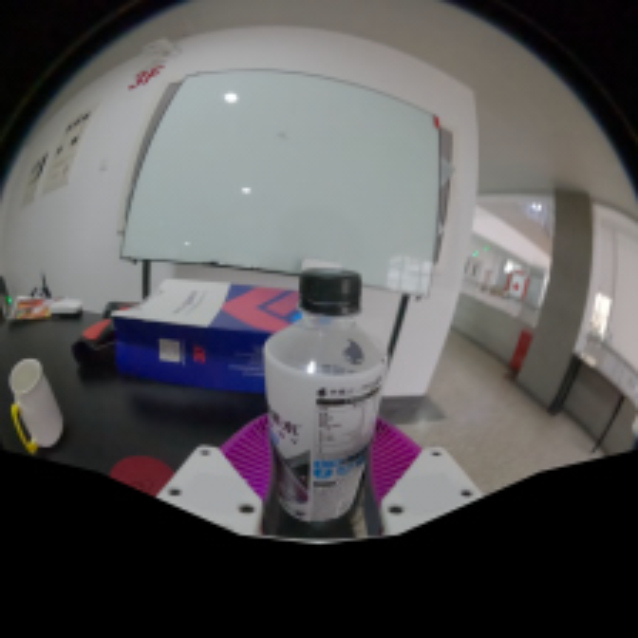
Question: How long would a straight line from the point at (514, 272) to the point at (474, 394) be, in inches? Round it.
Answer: Measured in 3D, the distance from the point at (514, 272) to the point at (474, 394) is 114in.

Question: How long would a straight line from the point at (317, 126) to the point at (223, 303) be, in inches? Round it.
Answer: Measured in 3D, the distance from the point at (317, 126) to the point at (223, 303) is 30in.

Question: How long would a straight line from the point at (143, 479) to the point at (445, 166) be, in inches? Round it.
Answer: Measured in 3D, the distance from the point at (143, 479) to the point at (445, 166) is 68in.

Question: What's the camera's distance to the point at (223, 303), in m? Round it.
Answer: The point at (223, 303) sits 0.47m from the camera.

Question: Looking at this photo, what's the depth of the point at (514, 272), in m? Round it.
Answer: In this image, the depth of the point at (514, 272) is roughly 3.42m.

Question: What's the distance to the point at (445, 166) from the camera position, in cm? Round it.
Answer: The range from the camera to the point at (445, 166) is 113cm.

